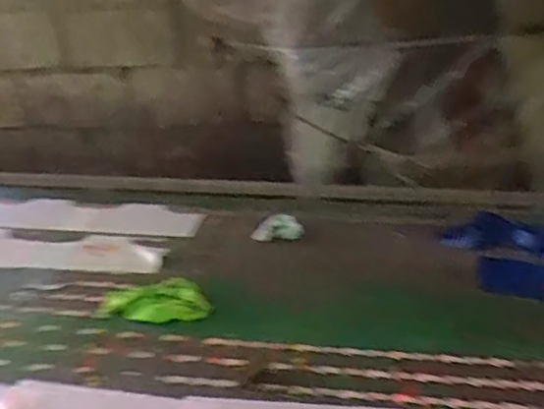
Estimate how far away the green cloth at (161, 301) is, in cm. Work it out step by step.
Opposite edges: (95, 314), (212, 305)
Actual span ≈ 22.0 cm
Span in pixels = √((212 − 95)² + (314 − 305)²) = 117 px
Focal length ≈ 580 px
Distance from the camera = focal length × actual span ÷ span in pixels = 580 × 22.0 ÷ 117 = 109.1 cm
